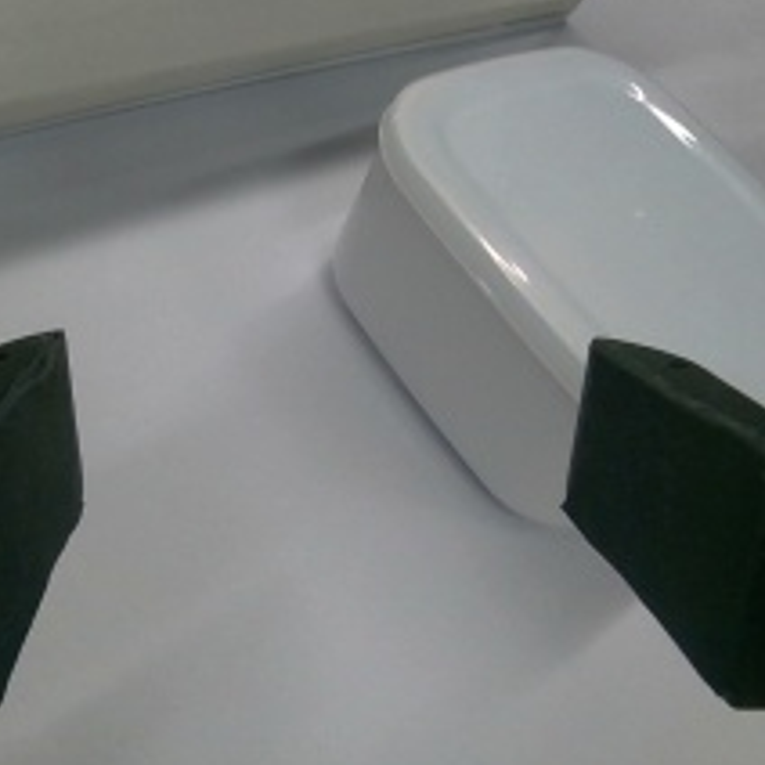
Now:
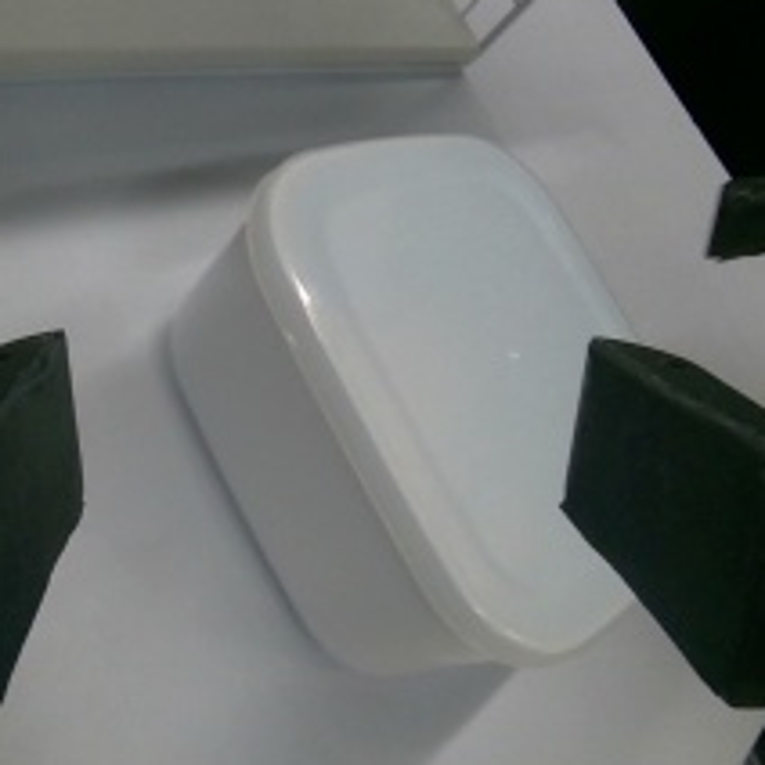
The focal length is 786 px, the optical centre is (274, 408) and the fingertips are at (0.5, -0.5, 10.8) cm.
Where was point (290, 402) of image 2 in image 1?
[442, 284]
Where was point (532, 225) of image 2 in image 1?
[646, 108]
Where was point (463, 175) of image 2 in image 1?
[572, 75]
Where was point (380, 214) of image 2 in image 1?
[496, 117]
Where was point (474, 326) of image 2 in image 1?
[601, 195]
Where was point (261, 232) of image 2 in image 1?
[392, 146]
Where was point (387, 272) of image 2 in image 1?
[510, 161]
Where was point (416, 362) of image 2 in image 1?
[549, 227]
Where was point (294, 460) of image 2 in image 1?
[453, 338]
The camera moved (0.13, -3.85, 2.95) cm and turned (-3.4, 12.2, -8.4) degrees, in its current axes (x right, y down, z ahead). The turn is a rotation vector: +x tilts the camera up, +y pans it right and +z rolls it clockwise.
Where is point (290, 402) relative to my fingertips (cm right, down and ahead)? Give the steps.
Match in image 1: (442, 284)
Lens distortion: small
Corrected for the turn = (442, 284) rotated by (3.4, -12.2, 8.4) degrees = (293, 253)
Shift in y = 253 − 402 = -149 px
Pixels from centre = 253 − 408 = -155 px
Depth = (focal length × move down − pixels from centre × move ahead) / shift = (786 × (-3.85) − (-155) × 2.95) / (-149) = (-3026.1 − (-457.25)) / (-149) = -2568.85 / (-149) = 17.2 cm
Right of the camera = (x − centre x) × depth / focal length = (290 − 274) × 17.2 / 786 = 0.4 cm
Down from the camera = (y − centre y) × depth / focal length = (402 − 408) × 17.2 / 786 = -0.1 cm
From the fingertips = (right, down, depth) − fingertips = (0.4, -0.1, 17.2) − (0.5, -0.5, 10.8) = (-0.1, 0.4, 6.4) cm
Between the fingers? no
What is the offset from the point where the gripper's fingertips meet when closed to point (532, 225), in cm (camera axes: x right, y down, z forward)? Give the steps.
Match in image 1: (646, 108)
Lens distortion: small
Corrected for the turn = (646, 108) rotated by (3.4, -12.2, 8.4) degrees = (503, 122)
Shift in y = 122 − 225 = -103 px
Pixels from centre = 122 − 408 = -286 px
Depth = (focal length × move down − pixels from centre × move ahead) / shift = (786 × (-3.85) − (-286) × 2.95) / (-103) = (-3026.1 − (-843.7)) / (-103) = -2182.4 / (-103) = 21.2 cm
Right of the camera = (x − centre x) × depth / focal length = (532 − 274) × 21.2 / 786 = 7.0 cm
Down from the camera = (y − centre y) × depth / focal length = (225 − 408) × 21.2 / 786 = -4.9 cm
From the fingertips = (right, down, depth) − fingertips = (7.0, -4.9, 21.2) − (0.5, -0.5, 10.8) = (6.5, -4.4, 10.4) cm
Between the fingers? no
